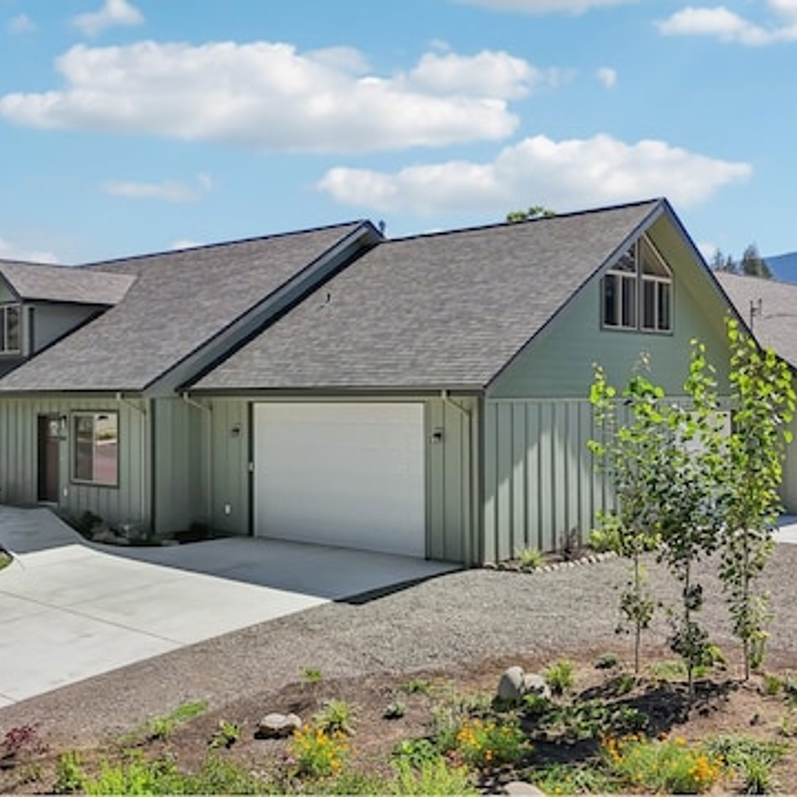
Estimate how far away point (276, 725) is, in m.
5.793
